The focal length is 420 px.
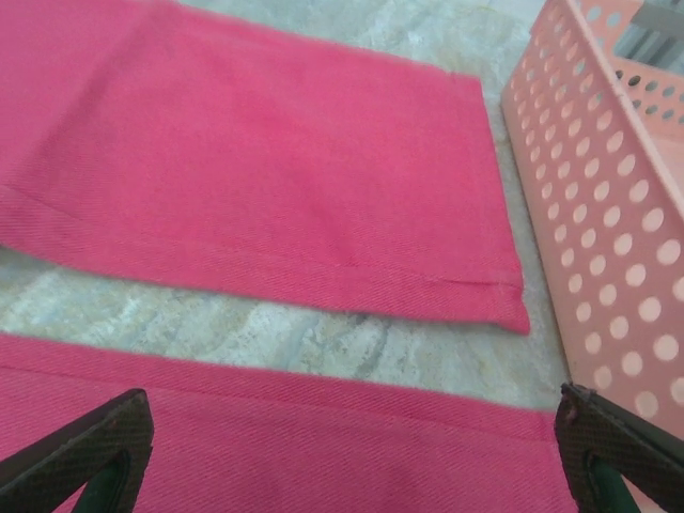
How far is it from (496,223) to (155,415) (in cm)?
19.1

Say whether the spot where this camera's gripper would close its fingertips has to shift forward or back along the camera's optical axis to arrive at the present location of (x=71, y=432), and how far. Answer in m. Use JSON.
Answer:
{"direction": "back", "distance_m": 0.024}

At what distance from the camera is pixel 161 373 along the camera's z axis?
15.1 cm

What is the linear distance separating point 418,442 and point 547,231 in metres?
0.136

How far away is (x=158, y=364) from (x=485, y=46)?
0.358 metres

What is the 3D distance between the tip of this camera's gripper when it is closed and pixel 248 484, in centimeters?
6.8

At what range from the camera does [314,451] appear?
148mm

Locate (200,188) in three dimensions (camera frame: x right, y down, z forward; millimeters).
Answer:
(-70, -33, 201)

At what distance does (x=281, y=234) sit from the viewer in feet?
0.647

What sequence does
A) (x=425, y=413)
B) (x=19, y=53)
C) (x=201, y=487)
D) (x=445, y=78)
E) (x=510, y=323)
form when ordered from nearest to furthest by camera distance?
(x=201, y=487) → (x=425, y=413) → (x=510, y=323) → (x=19, y=53) → (x=445, y=78)

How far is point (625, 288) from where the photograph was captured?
16.6cm

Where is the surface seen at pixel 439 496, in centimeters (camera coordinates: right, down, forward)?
(3.3, 8.6, 14.9)

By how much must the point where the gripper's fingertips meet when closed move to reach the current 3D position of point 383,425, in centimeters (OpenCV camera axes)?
(1.2, 2.9, 6.4)

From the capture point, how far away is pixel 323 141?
240 millimetres

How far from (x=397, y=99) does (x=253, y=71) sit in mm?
95

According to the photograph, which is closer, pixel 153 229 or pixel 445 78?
pixel 153 229

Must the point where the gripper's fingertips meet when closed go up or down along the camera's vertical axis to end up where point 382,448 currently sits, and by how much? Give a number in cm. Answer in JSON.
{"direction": "down", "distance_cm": 3.5}

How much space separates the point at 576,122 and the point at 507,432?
0.156m

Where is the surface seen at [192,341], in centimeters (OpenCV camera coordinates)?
(-5.9, 3.2, 16.0)

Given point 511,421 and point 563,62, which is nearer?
point 511,421

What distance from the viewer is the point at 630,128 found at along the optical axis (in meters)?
0.173

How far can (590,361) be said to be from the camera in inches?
7.05

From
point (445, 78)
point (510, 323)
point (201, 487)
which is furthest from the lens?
point (445, 78)

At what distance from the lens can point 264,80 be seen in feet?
0.852

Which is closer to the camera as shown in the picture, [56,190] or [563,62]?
[56,190]

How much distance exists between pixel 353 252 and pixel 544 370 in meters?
0.103

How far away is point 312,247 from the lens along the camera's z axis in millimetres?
197
